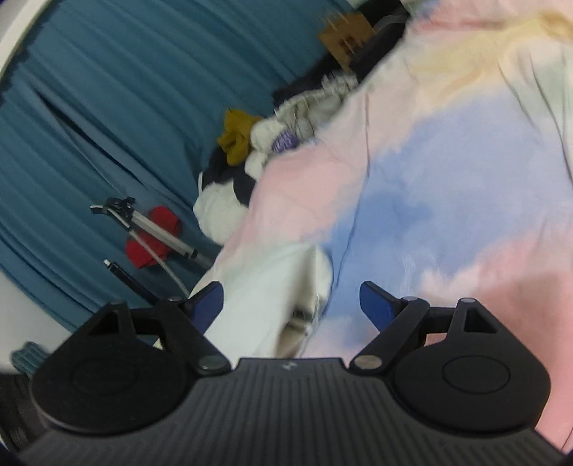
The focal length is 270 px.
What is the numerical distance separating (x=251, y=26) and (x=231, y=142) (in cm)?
80.2

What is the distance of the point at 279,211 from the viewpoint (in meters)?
0.50

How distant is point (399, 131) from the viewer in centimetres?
39.3

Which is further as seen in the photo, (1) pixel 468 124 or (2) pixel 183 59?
(2) pixel 183 59

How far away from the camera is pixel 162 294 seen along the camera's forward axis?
5.318 feet

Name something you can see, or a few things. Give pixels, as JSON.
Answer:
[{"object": "white garment", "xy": [272, 298]}]

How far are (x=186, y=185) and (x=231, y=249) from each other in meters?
1.06

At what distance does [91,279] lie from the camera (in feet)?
4.89

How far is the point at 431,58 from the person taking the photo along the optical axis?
16.84 inches

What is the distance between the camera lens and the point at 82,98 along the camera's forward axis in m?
1.10

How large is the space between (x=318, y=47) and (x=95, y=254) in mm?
2002

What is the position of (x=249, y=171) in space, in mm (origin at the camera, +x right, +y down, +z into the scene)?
(-181, -234, 1105)

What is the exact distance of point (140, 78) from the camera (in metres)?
1.20

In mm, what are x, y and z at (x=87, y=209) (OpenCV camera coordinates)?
(-1307, -117, 1348)

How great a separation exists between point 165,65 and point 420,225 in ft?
5.21

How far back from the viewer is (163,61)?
1203 mm

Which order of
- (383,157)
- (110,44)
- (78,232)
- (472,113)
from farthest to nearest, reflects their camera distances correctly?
(78,232), (110,44), (383,157), (472,113)

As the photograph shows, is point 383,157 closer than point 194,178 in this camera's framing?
Yes
